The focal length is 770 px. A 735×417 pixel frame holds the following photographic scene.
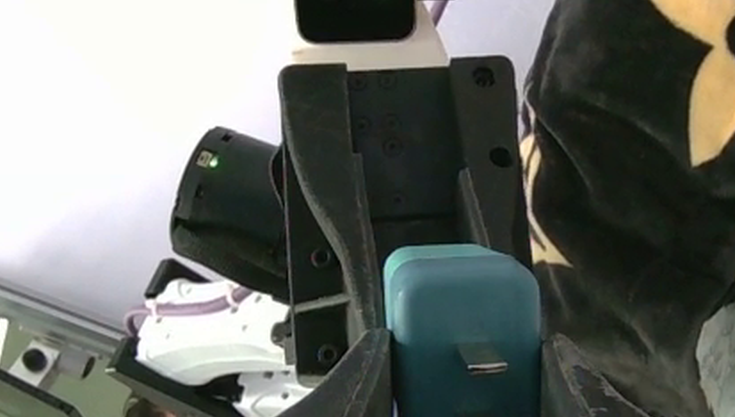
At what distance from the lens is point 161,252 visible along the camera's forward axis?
879 mm

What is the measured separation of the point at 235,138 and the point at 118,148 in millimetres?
543

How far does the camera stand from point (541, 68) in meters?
0.53

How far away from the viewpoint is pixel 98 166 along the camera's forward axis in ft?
2.81

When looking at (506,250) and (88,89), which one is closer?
(506,250)

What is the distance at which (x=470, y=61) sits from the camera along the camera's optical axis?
0.823 ft

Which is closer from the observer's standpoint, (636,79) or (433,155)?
(433,155)

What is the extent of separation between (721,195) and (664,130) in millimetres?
51

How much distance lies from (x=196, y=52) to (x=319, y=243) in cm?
60.1

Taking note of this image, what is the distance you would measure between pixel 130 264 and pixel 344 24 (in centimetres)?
67.0

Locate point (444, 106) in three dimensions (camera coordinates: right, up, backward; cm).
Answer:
(2.6, 3.3, -25.4)

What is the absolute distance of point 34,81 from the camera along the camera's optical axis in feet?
2.75

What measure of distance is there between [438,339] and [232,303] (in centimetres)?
36.1

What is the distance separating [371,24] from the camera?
0.916ft

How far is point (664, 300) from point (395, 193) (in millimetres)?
231

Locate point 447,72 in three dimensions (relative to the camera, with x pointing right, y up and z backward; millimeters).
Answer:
(27, 45, -257)

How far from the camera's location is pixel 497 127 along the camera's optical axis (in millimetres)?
239

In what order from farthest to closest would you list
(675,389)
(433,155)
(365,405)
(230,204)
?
(675,389) → (230,204) → (433,155) → (365,405)

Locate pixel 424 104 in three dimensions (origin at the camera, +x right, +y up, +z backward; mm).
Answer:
(19, 34, -255)

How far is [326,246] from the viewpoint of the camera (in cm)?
24.3

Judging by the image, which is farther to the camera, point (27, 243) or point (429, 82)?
point (27, 243)

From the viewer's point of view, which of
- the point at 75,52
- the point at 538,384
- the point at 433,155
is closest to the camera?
the point at 538,384

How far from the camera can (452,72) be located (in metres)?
0.25
